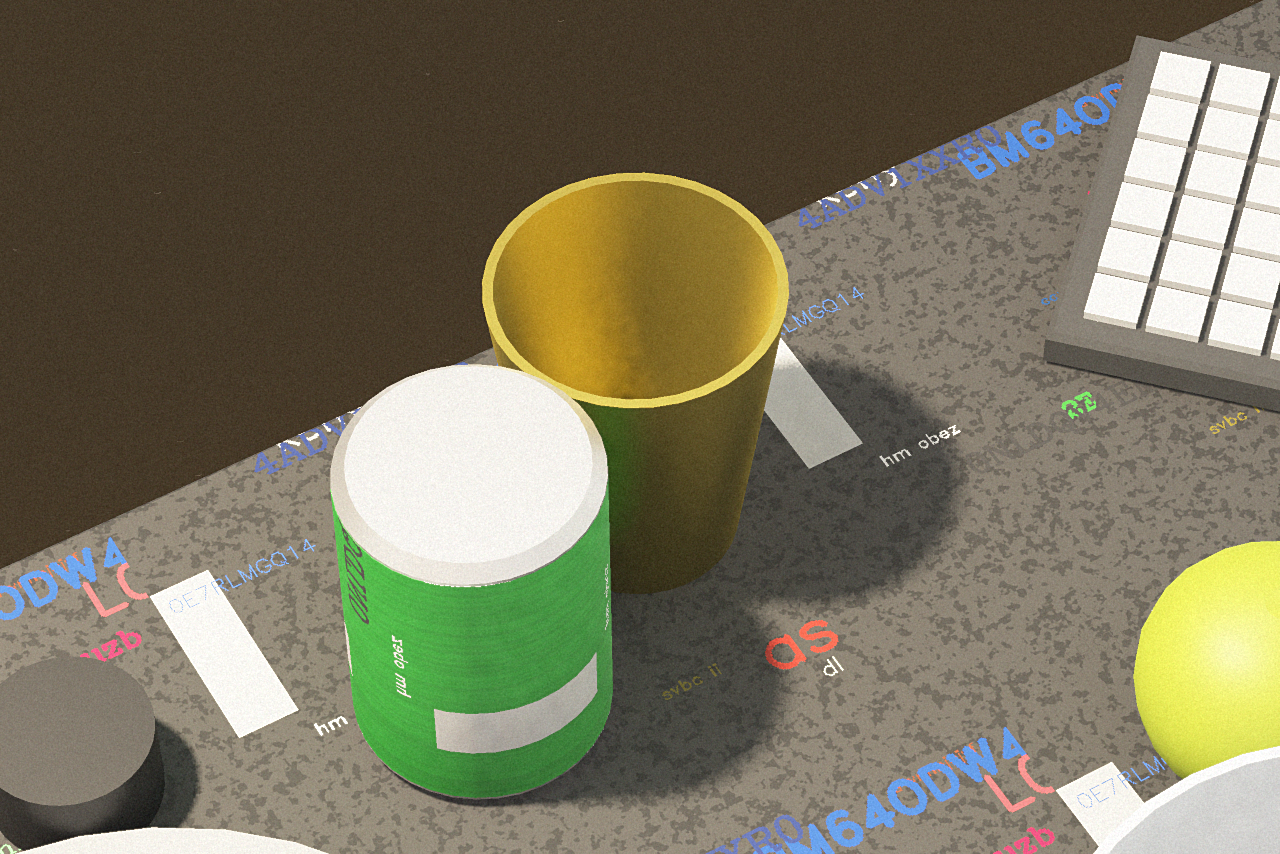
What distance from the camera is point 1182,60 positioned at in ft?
4.468

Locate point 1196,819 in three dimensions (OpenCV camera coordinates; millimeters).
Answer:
(144, 101, 1114)

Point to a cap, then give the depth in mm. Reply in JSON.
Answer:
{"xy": [76, 752], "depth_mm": 1189}

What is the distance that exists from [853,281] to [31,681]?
0.291 metres

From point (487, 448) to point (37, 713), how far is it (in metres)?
0.153

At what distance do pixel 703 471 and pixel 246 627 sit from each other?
146mm

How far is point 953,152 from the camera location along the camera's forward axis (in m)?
1.361

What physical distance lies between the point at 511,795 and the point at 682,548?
0.291 ft

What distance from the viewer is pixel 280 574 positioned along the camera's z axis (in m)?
1.261

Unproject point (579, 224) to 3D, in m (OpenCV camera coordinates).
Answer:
(-0.017, -0.057, 1.224)

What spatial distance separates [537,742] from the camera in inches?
46.94

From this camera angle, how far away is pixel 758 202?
64.11 inches

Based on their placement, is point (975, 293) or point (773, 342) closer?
point (773, 342)

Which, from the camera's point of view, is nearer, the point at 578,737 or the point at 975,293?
the point at 578,737

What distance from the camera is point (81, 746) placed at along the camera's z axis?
119.0 cm

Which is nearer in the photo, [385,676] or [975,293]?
[385,676]

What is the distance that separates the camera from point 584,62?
1.514 metres

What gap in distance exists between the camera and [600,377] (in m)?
1.269
